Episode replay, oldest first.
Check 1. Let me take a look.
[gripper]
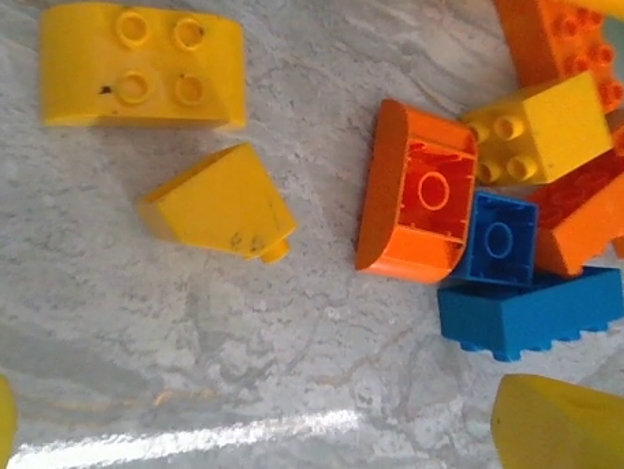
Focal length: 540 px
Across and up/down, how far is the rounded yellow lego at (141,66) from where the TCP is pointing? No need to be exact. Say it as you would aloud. Left by three centimetres and up by four centimetres
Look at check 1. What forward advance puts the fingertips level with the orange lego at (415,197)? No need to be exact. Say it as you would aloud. Ten centimetres
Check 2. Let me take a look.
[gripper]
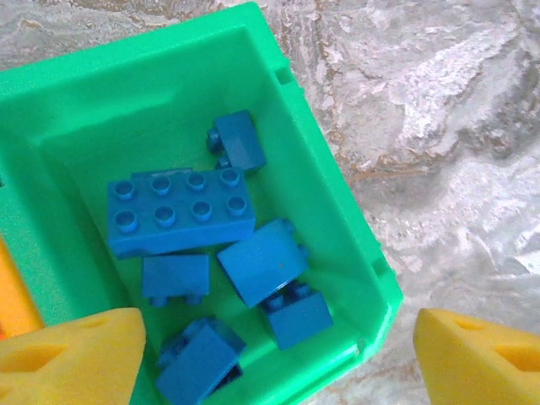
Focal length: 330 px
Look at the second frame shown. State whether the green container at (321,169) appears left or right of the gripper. Right
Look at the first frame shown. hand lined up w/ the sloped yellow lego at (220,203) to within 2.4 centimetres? Yes
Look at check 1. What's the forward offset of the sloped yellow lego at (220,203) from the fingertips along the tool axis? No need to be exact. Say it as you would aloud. Six centimetres
